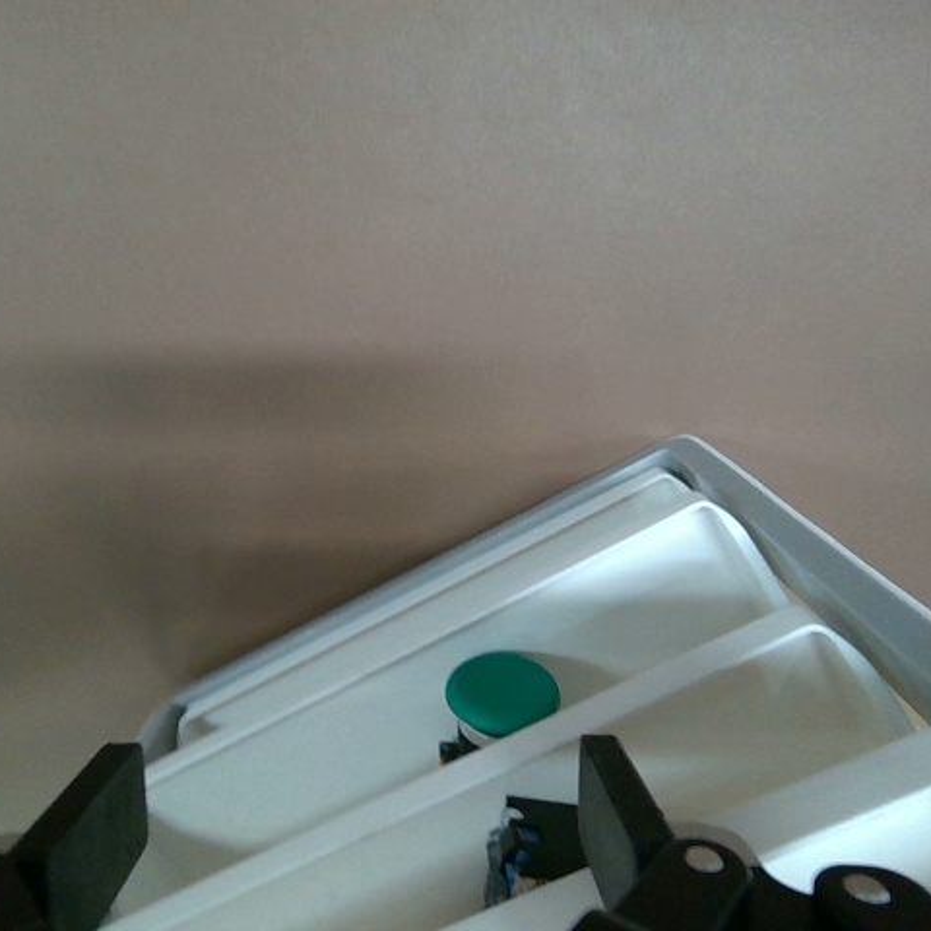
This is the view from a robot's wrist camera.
Q1. if the hand moves 20 cm straight ahead, does it still fall short of the open drawer seen at (660, 580)
A1. Nope.

Q2. Tell me whether the open drawer seen at (660, 580) is left or right of the end effector.
A2. Right.

Q3. wrist view, how much up or down to line the jaws with the open drawer seen at (660, 580)? Measure in centimetres. A rough figure will do.
A3. 2 cm up.

